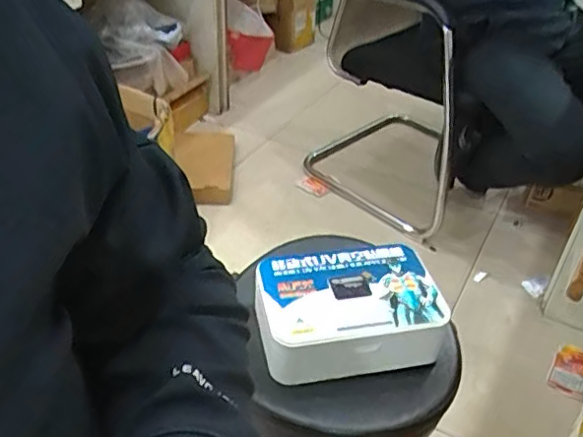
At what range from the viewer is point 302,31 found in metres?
2.798

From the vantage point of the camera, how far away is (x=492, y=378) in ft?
4.496

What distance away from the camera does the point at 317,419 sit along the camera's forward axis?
2.193 feet

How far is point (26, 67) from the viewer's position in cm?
22.3

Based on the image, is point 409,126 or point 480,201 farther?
point 409,126

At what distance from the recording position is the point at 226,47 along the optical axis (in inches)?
86.41

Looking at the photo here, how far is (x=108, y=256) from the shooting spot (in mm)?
277

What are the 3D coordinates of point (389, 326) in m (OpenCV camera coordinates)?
(0.118, 0.130, 0.704)

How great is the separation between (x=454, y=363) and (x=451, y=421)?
58.1 cm

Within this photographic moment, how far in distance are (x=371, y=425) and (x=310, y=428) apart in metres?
0.070

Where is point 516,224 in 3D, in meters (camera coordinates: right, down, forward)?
(0.673, 0.019, 1.750)

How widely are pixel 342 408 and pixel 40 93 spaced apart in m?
0.571

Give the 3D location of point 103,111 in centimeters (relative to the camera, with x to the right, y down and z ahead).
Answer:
(-7.8, -4.4, 24.3)

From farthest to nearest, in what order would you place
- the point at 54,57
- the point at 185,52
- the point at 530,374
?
the point at 185,52
the point at 530,374
the point at 54,57

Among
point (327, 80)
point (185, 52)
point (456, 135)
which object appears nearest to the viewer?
point (456, 135)

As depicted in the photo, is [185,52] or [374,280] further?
[185,52]

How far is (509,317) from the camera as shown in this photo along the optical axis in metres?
1.514

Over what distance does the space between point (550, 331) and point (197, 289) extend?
133.9 centimetres

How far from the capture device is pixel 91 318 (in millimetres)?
292

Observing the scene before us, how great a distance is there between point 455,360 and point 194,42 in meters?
1.706

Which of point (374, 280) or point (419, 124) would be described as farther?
point (419, 124)

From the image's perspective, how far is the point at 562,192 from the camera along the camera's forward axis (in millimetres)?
1819

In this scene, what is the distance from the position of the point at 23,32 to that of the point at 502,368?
1.390m
